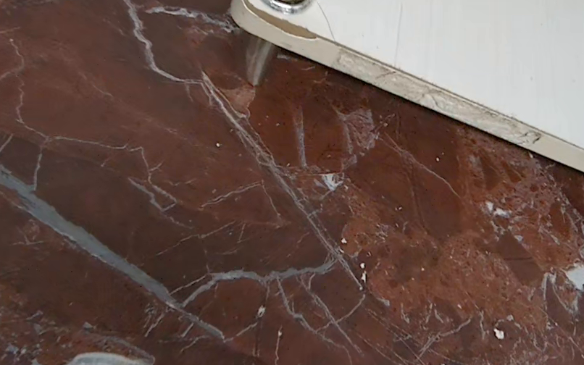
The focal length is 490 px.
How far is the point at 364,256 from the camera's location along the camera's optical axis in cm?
26.6

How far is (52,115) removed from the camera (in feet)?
0.786

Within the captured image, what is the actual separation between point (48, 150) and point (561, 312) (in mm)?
297

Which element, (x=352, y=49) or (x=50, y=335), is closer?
(x=50, y=335)

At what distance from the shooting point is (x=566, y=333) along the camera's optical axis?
11.46 inches

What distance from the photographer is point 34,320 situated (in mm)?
207

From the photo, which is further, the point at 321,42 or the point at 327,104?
the point at 327,104

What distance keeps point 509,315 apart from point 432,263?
0.176 ft

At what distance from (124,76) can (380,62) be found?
0.134m

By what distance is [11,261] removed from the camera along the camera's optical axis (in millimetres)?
212

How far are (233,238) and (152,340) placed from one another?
57mm

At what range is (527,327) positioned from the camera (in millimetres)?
284

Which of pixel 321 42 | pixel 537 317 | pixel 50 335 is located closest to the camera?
pixel 50 335

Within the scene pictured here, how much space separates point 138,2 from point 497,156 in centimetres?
24.5

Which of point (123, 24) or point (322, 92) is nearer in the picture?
point (123, 24)

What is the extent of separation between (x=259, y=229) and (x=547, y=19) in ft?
0.687

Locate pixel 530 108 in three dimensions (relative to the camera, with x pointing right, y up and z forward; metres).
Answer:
(0.127, 0.037, 0.256)

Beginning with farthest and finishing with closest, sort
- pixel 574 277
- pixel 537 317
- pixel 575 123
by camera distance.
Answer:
pixel 574 277, pixel 537 317, pixel 575 123

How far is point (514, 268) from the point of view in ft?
0.970

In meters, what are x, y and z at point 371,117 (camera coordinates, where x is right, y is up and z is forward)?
(0.050, 0.038, 0.303)

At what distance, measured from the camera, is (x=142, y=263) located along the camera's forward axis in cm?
22.9

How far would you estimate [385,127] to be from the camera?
0.996 ft

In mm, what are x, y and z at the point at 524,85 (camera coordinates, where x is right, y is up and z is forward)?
(127, 50, 261)
